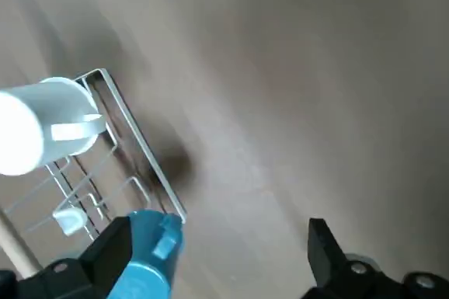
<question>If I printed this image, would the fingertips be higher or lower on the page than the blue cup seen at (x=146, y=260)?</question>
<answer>higher</answer>
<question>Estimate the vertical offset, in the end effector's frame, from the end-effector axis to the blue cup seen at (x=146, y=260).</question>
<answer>7.2 centimeters down</answer>
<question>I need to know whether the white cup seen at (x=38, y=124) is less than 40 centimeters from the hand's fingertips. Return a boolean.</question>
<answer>true</answer>
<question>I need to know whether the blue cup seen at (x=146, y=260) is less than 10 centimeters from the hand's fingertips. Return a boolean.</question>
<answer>false</answer>
